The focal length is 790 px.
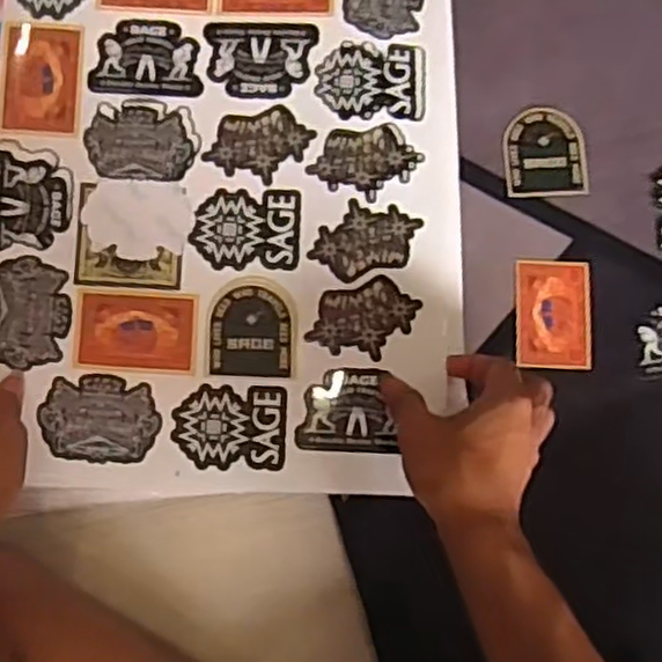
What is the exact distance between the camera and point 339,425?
0.532 metres

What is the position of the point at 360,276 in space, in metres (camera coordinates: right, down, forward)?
(0.016, -0.034, 0.553)

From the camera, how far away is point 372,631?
0.537 meters

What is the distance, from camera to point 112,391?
51.6 cm

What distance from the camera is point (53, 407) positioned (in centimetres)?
49.7

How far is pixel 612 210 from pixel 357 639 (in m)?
0.369

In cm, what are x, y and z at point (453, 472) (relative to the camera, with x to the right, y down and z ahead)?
(6.5, 8.2, 45.0)

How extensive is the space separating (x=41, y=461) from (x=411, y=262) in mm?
281

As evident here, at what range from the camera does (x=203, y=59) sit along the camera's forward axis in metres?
0.577

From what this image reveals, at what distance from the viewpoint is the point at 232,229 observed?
0.556 m

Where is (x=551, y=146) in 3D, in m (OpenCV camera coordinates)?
(0.159, -0.134, 0.643)

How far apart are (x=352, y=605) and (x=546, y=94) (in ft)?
1.333

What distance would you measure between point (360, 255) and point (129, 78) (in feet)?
0.679

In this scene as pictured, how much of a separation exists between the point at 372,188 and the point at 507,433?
203mm

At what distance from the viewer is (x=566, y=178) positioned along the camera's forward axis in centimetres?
64.0

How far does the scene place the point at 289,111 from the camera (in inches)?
22.67

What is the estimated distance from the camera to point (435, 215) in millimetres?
571

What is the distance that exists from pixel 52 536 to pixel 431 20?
1.498 ft
